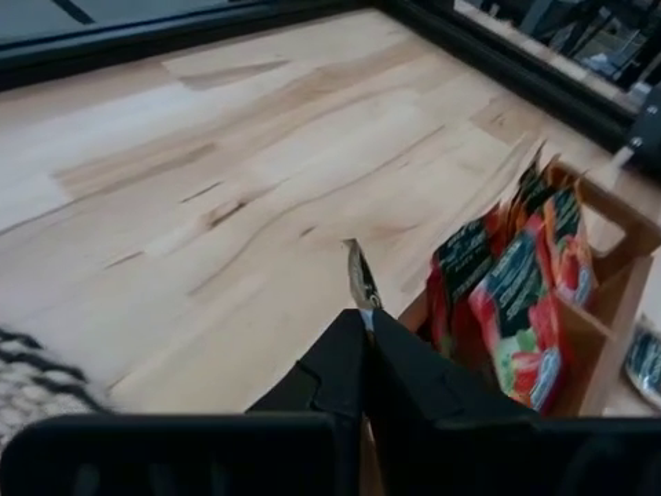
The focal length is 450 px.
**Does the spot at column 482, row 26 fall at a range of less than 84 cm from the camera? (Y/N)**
Y

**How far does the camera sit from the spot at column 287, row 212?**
26 cm

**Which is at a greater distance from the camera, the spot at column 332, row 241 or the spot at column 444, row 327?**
the spot at column 332, row 241

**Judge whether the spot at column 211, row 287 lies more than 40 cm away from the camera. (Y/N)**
N

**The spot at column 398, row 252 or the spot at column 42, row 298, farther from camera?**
the spot at column 398, row 252

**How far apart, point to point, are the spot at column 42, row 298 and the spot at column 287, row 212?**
13 cm

